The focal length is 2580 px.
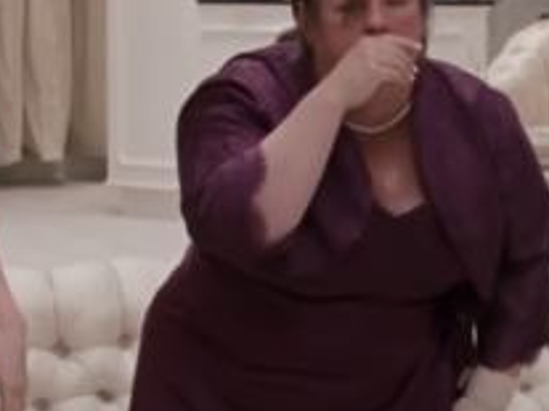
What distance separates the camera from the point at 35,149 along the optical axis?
12.3 metres

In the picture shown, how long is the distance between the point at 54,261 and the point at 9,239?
0.90 m

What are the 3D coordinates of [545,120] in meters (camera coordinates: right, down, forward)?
(0.99, -0.31, 9.46)

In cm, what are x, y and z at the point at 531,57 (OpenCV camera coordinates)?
(93, -54, 938)

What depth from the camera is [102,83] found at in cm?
1232

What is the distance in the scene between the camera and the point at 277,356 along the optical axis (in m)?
2.73

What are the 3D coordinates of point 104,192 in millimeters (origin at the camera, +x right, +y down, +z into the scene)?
(-701, -57, 10997)

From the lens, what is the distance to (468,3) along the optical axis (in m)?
10.5

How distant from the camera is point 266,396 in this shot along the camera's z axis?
2732mm

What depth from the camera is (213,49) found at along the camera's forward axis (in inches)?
405

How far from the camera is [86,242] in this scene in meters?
9.66

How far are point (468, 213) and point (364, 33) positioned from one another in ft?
0.74

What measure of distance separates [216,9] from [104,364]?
19.7ft

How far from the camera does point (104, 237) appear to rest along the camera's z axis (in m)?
9.81

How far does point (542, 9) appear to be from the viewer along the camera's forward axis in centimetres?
1273

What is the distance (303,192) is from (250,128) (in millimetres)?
150
